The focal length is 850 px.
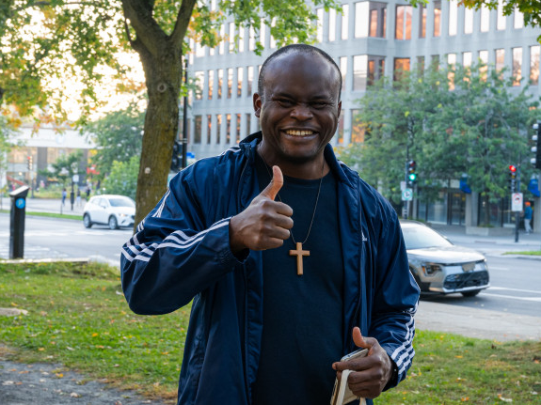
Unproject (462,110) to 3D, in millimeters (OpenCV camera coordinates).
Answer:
(9765, -4690, 42727)

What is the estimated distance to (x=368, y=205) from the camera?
279cm

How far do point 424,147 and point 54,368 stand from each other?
35.9 metres

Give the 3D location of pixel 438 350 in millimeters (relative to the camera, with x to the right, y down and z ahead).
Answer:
(1973, 1730, 9887)

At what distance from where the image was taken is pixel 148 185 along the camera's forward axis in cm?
1473

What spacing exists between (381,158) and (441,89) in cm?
489

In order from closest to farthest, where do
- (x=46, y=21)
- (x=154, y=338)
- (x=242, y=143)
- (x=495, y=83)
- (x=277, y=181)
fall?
(x=277, y=181) < (x=242, y=143) < (x=154, y=338) < (x=46, y=21) < (x=495, y=83)

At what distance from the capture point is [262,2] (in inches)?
689

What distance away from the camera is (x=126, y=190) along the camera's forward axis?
55.7 metres

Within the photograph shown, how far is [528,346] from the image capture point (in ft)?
31.9

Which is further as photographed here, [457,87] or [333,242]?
[457,87]

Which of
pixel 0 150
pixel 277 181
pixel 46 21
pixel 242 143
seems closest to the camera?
pixel 277 181

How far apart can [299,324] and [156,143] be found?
40.5 ft

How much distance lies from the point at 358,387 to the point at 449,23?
167 ft

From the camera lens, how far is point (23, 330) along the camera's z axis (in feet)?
34.7

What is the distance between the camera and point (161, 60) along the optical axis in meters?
14.8

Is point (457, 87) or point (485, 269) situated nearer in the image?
point (485, 269)

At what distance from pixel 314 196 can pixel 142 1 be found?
515 inches

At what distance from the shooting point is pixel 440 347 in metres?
10.1

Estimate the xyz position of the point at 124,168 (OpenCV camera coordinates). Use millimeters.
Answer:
(-9871, -2298, 57524)

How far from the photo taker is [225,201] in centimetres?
262

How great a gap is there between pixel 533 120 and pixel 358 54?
1642 centimetres

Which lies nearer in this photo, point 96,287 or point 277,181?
point 277,181
